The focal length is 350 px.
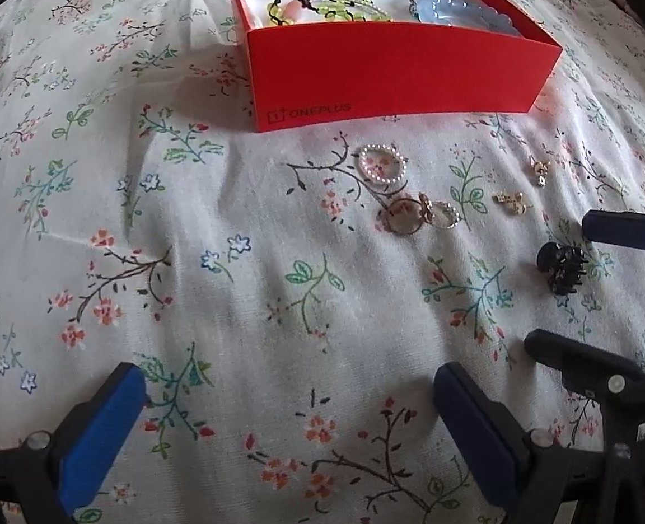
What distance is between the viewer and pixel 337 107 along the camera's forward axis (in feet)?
0.51

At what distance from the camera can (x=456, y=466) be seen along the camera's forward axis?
0.10 meters

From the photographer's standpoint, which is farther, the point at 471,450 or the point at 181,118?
the point at 181,118

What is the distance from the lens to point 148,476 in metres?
0.09

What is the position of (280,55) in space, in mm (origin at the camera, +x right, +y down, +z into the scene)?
(-15, -83, 120)

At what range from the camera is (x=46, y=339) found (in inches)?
4.05

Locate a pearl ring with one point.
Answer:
(382, 163)

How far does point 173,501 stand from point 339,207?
128 millimetres

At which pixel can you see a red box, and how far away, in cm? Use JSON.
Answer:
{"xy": [391, 68], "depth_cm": 13.8}

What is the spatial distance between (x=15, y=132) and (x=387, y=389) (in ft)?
0.87

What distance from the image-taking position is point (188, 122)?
0.494 ft

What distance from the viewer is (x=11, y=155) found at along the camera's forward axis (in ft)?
0.46

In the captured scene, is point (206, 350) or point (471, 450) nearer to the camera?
point (471, 450)

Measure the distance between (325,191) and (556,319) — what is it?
120 mm

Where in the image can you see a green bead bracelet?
[330,10]

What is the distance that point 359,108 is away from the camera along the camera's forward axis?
15.8 cm

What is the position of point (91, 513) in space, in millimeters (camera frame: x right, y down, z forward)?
(-81, 92, 79)

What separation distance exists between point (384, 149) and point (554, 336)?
10.9 cm

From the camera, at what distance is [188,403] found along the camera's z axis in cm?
10.4

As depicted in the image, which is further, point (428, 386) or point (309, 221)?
point (309, 221)
